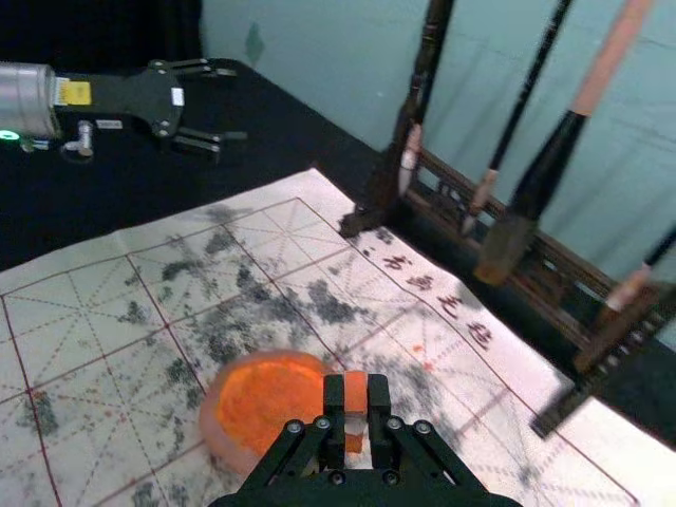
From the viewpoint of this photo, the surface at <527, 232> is 291 mm away.
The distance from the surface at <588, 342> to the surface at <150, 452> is 309 mm.
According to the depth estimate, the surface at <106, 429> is 272 mm from the camera.
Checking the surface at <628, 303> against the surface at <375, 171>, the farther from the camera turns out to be the surface at <375, 171>.
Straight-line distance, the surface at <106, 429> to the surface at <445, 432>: 230 mm.
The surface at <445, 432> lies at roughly 292 mm from the camera.
